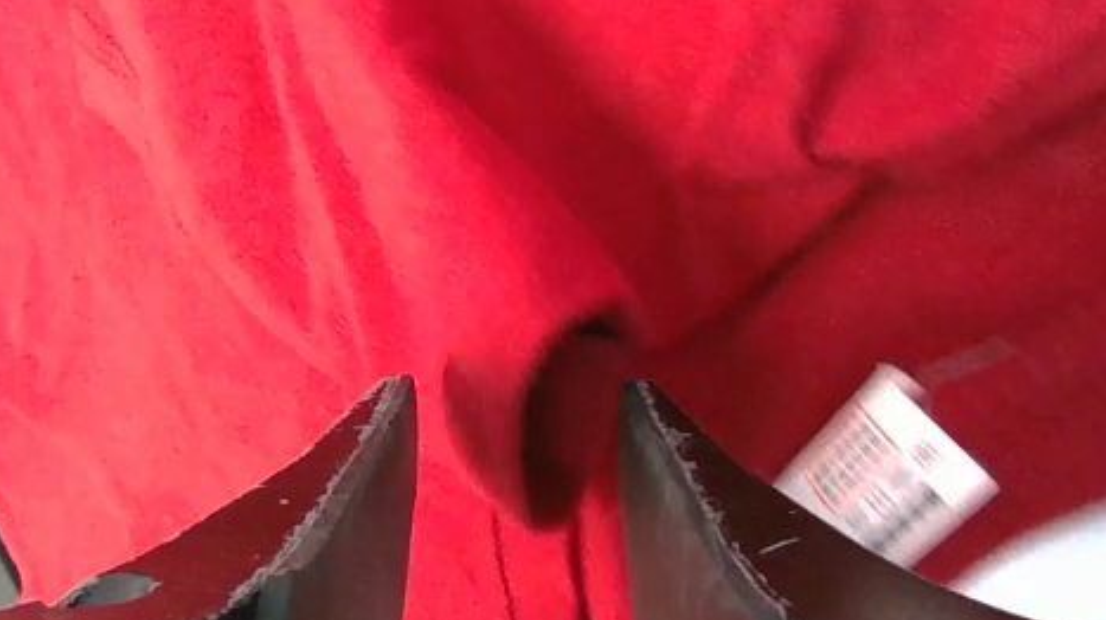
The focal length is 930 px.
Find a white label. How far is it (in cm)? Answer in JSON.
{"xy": [889, 465], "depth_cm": 11.9}
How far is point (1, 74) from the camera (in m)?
0.28
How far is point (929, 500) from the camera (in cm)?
11.6
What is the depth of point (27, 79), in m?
0.27
